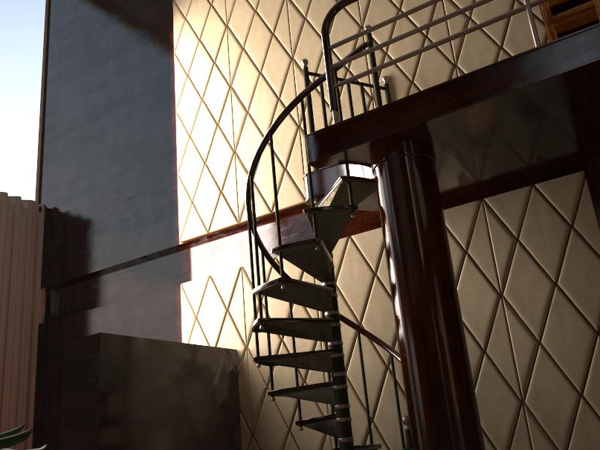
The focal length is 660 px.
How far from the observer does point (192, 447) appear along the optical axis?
4.07 metres

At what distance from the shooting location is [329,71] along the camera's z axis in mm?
3487

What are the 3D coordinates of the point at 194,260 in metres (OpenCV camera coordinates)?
(-0.84, 0.28, 5.23)

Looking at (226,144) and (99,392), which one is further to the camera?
(226,144)

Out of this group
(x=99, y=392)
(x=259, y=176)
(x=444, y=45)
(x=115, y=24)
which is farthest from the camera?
(x=115, y=24)

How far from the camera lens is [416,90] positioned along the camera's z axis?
4355mm

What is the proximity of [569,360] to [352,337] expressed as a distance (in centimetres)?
131

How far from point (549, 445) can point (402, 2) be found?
9.82 ft

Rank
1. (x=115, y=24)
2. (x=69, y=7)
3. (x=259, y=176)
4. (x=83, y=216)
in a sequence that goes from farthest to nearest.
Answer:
1. (x=69, y=7)
2. (x=115, y=24)
3. (x=83, y=216)
4. (x=259, y=176)

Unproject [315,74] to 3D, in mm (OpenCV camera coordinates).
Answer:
(100, -968, 4213)

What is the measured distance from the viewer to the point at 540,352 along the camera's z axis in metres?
3.55

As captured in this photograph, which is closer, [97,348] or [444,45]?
[97,348]

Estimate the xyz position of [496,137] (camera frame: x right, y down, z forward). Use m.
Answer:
(0.98, -0.44, 3.28)

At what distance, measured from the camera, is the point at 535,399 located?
351cm

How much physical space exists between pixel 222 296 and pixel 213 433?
1.01 metres

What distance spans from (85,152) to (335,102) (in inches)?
141

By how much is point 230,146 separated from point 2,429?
118 inches

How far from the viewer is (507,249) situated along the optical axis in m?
3.77

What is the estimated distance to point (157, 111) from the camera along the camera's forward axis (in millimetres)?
5794

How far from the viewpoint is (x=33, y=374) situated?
19.2 ft

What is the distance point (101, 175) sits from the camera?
6017 mm

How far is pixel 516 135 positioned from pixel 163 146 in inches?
128

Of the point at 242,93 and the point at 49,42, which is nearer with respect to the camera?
the point at 242,93
